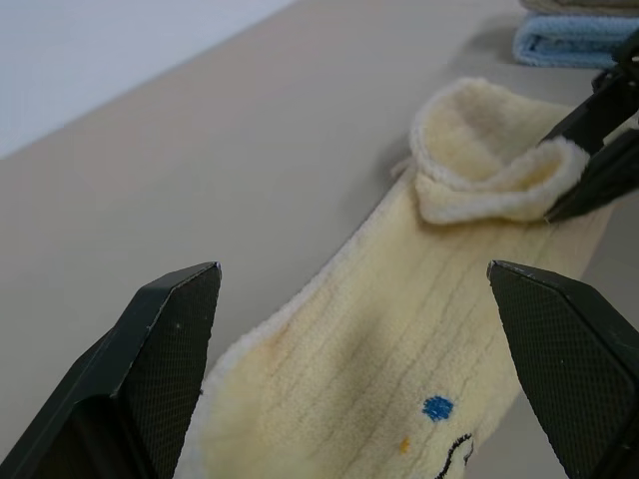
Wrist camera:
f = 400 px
Operator: Can you tell me whether the spot at x=543, y=78 or the spot at x=543, y=366 is closer to the camera?
[A] the spot at x=543, y=78
[B] the spot at x=543, y=366
Robot: [B]
Operator: Please tell me the depth of the towel near x=399, y=350 as seen from the camera.
[A] 168 mm
[B] 99 mm
[C] 34 mm
[D] 58 mm
Robot: [A]
Operator: What's the distance from my viewpoint to the spot at x=354, y=429?
[A] 73 mm
[B] 150 mm
Robot: [B]
